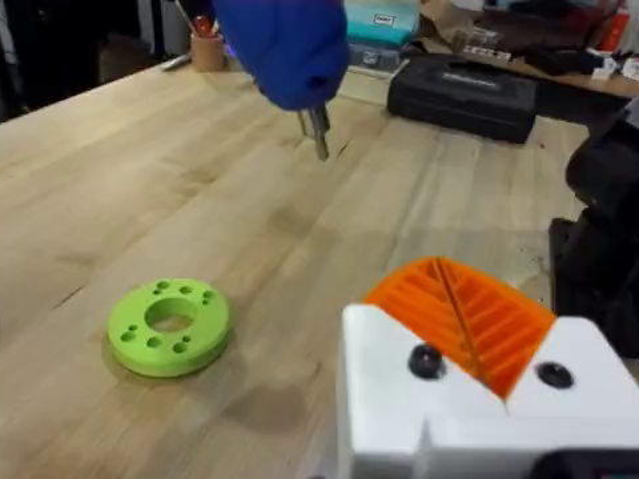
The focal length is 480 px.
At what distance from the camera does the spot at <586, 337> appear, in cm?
The depth is 12.3 centimeters.
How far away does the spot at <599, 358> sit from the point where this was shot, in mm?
116 millimeters from the camera.
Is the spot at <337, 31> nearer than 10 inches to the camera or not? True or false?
true
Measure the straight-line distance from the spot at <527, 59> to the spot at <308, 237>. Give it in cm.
116.9 centimeters
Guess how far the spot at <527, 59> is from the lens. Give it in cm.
About 136.8 centimeters from the camera.
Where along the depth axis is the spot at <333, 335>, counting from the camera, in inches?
It's roughly 15.4 inches from the lens.
